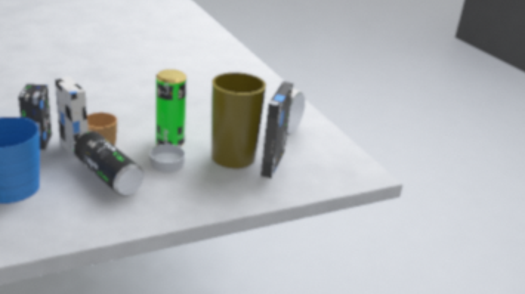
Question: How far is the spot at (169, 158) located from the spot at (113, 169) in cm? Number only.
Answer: 13.4

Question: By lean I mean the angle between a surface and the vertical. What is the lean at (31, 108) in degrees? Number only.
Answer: 0

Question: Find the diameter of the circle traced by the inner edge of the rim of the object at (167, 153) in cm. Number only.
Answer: 5.7

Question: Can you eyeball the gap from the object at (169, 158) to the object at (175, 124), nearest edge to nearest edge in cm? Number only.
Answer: 1.2

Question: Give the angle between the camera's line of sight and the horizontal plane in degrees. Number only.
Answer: 30

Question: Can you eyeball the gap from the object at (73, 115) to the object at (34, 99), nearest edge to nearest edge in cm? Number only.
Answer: 1.8

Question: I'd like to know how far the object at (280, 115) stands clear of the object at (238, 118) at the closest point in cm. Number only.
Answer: 1.5

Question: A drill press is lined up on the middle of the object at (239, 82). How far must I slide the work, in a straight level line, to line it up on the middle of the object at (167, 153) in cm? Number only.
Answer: 11.6

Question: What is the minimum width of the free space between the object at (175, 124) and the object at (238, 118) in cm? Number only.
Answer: 4.6

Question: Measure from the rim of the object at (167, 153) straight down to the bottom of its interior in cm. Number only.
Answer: 1.5

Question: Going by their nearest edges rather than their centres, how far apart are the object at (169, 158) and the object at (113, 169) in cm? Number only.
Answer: 4.4

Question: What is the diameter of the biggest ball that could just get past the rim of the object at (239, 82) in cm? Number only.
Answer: 8.1

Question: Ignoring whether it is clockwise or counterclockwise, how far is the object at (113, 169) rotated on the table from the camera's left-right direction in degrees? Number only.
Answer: 47

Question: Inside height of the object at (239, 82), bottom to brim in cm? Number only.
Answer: 13.8

